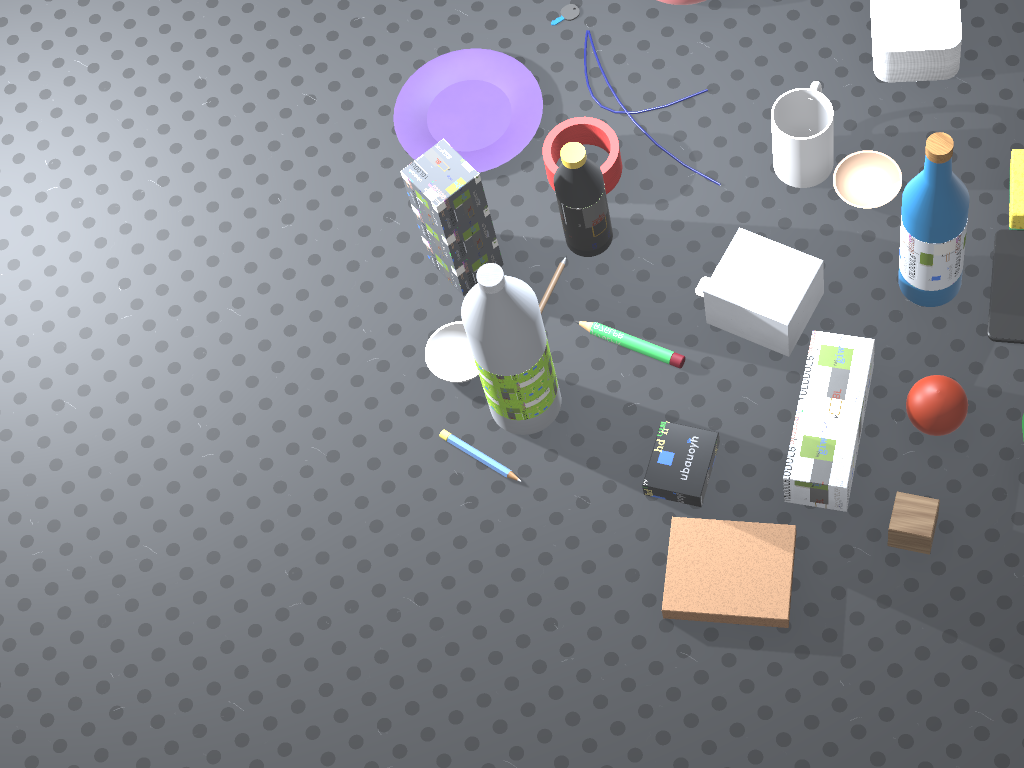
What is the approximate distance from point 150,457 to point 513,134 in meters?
0.625

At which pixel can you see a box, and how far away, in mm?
(452, 215), 2614 mm

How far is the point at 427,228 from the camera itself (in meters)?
2.684

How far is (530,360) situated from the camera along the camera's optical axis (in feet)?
8.249

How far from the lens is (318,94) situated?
2.936 metres

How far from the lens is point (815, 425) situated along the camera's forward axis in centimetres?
254.6

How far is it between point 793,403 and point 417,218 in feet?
1.668

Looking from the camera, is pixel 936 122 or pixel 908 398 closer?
pixel 908 398

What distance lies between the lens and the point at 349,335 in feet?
9.055

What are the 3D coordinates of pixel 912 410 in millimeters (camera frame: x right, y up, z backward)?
(464, -31, -2555)

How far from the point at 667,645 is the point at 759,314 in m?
0.408

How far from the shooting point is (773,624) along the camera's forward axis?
2503 mm

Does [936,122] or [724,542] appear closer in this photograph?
[724,542]

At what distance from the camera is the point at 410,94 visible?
290.1 centimetres

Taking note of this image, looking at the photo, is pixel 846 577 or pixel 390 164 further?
pixel 390 164

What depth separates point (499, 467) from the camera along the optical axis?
263.7 centimetres

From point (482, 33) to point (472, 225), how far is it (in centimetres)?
39.9

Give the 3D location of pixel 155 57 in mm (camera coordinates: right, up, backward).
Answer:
(-485, 445, -3001)
